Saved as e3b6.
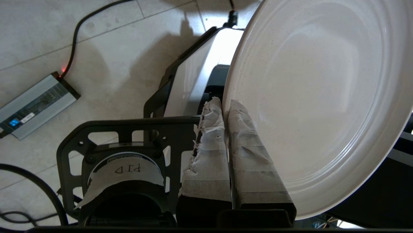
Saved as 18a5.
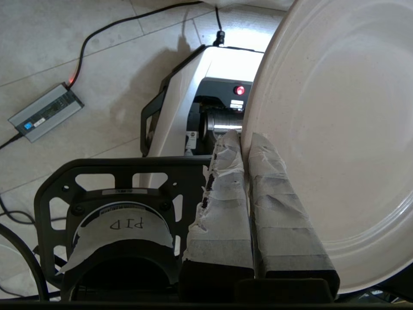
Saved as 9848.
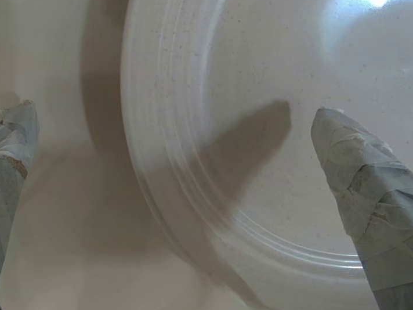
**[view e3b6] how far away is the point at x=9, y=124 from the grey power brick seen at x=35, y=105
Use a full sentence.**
The vector from the grey power brick seen at x=35, y=105 to the point at x=9, y=124 has a length of 0.092 m.

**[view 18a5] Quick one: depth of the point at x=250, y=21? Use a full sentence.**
The distance between the lens and the point at x=250, y=21 is 1.043 m.

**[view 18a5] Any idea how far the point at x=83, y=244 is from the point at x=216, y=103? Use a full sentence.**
The vector from the point at x=83, y=244 to the point at x=216, y=103 has a length of 0.731 m.

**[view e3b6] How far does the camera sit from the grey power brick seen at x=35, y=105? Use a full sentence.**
The distance from the camera to the grey power brick seen at x=35, y=105 is 0.611 m.

